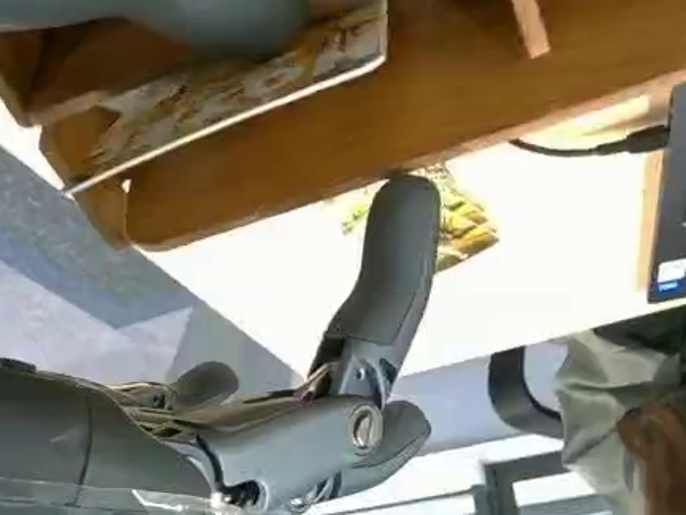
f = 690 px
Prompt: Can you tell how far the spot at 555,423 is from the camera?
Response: 91.5 centimetres.

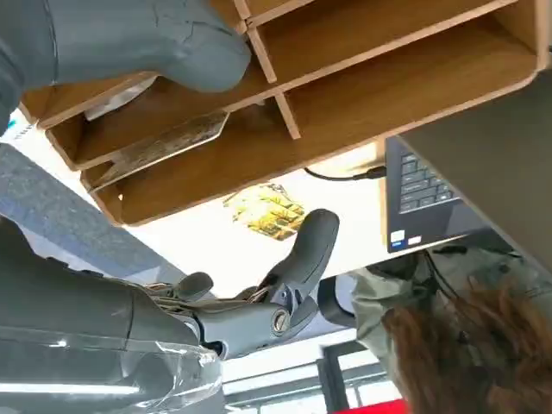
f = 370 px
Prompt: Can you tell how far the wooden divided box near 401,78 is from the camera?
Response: 17.4 centimetres.

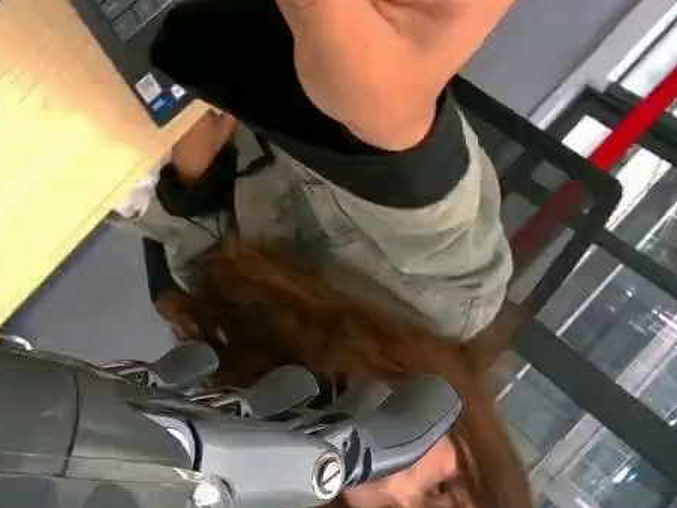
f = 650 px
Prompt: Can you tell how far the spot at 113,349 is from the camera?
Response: 209.3 centimetres.

